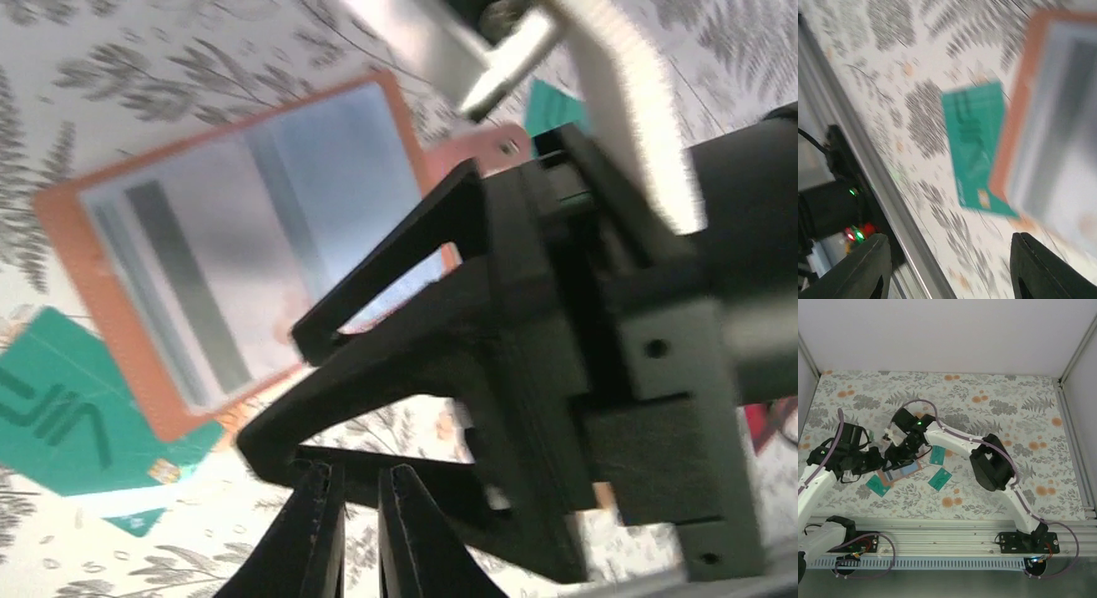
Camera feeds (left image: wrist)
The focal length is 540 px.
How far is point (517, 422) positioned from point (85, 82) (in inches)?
7.44

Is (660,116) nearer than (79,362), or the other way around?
(660,116)

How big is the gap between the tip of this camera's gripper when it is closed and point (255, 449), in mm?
45

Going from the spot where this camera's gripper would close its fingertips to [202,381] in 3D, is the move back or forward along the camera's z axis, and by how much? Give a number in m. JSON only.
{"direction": "forward", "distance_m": 0.119}

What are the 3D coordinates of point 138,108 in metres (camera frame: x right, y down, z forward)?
(-0.098, -0.072, 0.194)

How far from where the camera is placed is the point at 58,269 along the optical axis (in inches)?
7.27

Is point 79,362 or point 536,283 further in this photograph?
point 79,362

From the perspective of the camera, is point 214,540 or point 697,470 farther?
point 214,540

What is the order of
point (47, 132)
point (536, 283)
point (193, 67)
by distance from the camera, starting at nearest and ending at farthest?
1. point (536, 283)
2. point (47, 132)
3. point (193, 67)

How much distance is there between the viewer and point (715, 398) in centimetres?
8.1

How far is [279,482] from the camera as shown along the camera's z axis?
0.135m

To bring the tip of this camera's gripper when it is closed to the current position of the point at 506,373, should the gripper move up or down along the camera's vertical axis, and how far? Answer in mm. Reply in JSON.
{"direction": "up", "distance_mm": 22}

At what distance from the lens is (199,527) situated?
0.220 metres

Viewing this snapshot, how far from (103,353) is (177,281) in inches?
1.52

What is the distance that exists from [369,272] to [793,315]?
9.8 cm

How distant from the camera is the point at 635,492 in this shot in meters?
0.094

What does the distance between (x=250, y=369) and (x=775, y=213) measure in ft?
0.610

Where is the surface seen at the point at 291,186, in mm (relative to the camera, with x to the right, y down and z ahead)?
(-45, -48, 225)

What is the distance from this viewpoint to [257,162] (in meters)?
0.217

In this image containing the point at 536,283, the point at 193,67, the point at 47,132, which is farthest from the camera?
the point at 193,67

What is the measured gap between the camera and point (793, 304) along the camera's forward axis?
3.73 inches

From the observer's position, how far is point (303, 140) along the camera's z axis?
227 mm

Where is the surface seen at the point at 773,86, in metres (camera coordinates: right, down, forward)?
(0.270, -0.154, 0.411)

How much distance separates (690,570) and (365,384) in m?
0.065

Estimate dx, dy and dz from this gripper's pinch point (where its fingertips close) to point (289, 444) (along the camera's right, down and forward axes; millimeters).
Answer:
(-19, 0, 30)

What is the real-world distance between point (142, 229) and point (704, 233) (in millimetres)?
180

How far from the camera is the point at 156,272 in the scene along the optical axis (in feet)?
0.657
